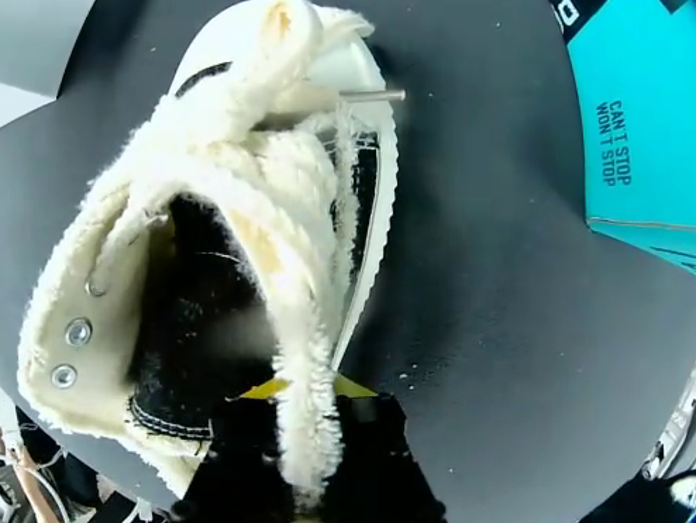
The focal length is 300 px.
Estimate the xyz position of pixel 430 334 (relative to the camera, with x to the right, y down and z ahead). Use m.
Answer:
(0.042, 0.036, 0.142)

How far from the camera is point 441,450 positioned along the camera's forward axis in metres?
0.153

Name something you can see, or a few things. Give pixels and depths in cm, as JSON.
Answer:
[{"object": "fleecy tongue", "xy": [306, 336], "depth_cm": 6.5}]

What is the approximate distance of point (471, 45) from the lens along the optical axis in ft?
0.401

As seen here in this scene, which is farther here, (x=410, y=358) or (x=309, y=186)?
(x=410, y=358)

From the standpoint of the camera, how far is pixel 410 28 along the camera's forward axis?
0.121m

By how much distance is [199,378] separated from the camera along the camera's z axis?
3.46 inches

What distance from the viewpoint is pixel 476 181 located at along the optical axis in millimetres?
133

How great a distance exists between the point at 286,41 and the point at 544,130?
0.145 m

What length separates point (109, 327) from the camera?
0.076 m

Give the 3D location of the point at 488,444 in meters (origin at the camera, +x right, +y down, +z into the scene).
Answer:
(0.098, 0.120, 0.154)

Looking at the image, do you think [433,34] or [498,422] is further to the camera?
[498,422]

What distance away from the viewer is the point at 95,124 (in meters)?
0.124

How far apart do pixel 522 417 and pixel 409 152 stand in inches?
6.97

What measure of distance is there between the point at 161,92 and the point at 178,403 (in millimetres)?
161

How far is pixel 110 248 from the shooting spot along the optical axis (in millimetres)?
70

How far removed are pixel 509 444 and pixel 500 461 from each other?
17 mm
